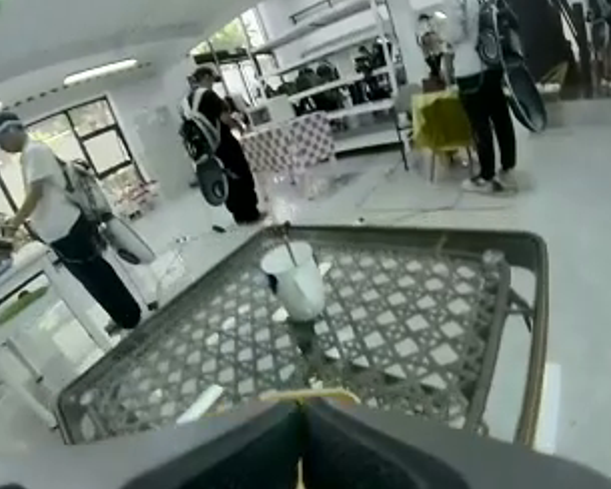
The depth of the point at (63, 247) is 140.9cm.
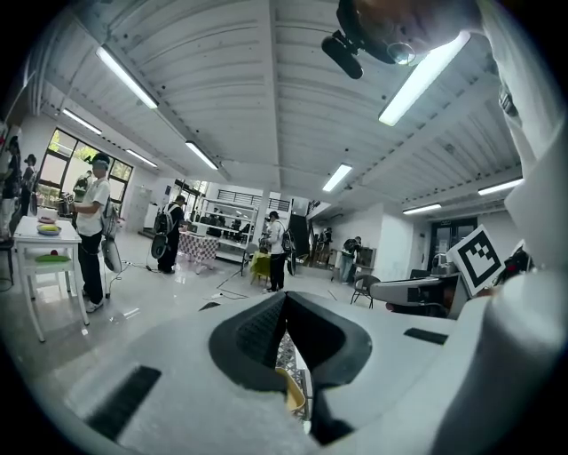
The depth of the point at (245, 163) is 309.7cm.
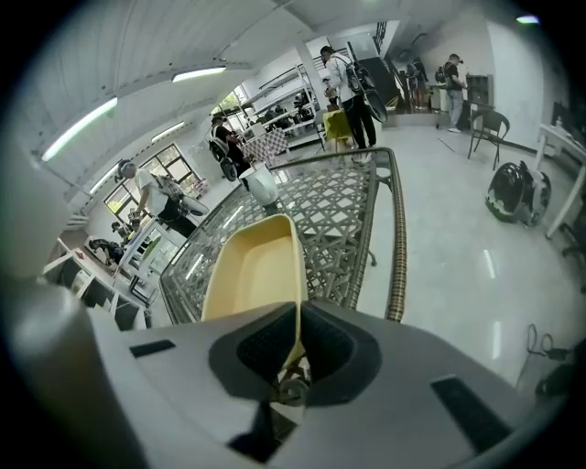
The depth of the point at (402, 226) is 16.9cm.
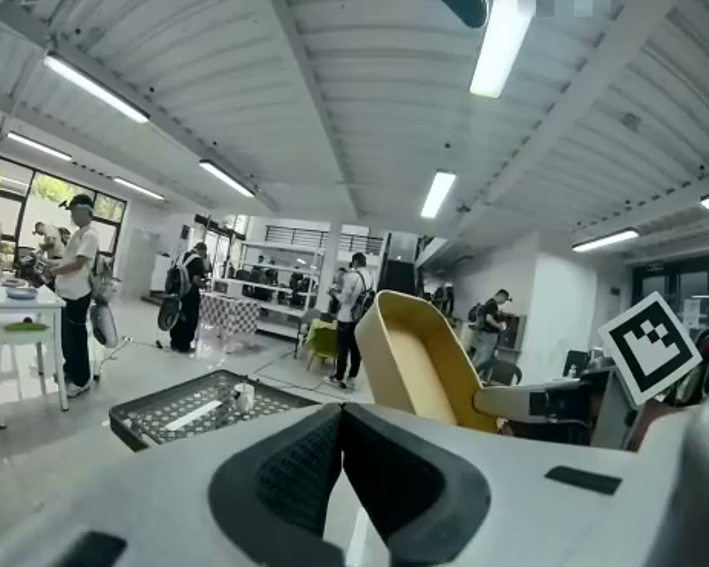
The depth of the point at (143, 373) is 172.5cm.
